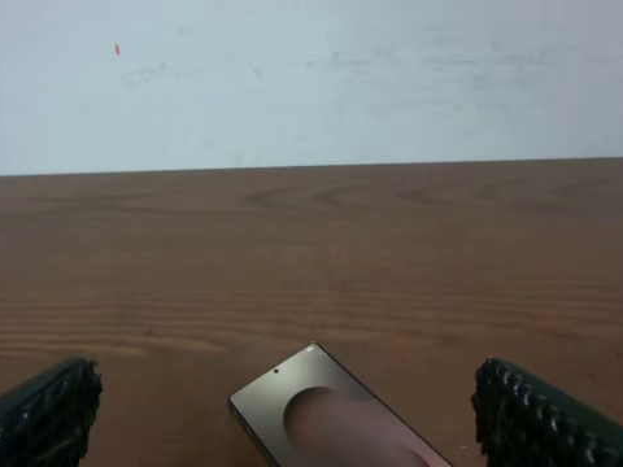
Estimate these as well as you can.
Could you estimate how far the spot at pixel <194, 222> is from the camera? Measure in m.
Roughly 0.479 m.
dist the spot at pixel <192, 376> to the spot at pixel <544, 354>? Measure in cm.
Roughly 25.7 cm.
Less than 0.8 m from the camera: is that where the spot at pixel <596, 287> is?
yes
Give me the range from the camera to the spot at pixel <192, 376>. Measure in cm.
Close to 29.5 cm.
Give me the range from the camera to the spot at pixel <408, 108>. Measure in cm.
Looks like 58.6 cm.
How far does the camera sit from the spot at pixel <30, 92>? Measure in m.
Approximately 0.537 m.
